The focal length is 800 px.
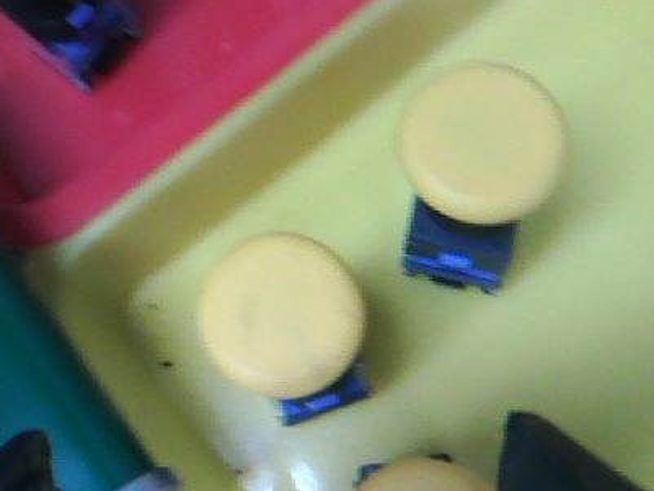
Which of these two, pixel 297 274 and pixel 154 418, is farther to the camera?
pixel 154 418

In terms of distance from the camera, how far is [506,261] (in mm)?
226

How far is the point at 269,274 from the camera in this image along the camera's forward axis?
0.183 meters

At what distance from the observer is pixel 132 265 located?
10.10 inches

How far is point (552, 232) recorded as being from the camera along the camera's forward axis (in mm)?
264

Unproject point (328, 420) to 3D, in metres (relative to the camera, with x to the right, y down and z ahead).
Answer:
(0.000, 0.055, 0.251)

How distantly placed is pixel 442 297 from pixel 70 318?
116 mm

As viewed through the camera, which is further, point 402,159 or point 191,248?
point 191,248

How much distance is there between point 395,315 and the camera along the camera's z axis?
0.259 m

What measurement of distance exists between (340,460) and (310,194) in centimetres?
8.8

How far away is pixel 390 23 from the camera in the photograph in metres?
0.261

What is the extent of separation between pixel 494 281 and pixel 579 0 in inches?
4.38

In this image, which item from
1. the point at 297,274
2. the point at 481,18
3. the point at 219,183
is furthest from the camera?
the point at 481,18

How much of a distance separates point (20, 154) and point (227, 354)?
147 mm

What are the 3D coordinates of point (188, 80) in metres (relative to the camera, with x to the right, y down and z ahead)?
(-0.050, -0.059, 0.287)

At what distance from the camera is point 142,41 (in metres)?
0.292

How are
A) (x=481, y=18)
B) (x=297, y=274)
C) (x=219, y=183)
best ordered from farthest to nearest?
1. (x=481, y=18)
2. (x=219, y=183)
3. (x=297, y=274)

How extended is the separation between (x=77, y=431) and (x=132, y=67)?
150 mm

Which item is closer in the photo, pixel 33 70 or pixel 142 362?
pixel 142 362

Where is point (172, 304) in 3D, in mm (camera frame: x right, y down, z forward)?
(-52, 20, 264)

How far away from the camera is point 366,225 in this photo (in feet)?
0.881

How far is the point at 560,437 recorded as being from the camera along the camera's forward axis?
10.8 centimetres

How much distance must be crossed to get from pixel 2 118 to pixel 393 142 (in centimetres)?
14.1
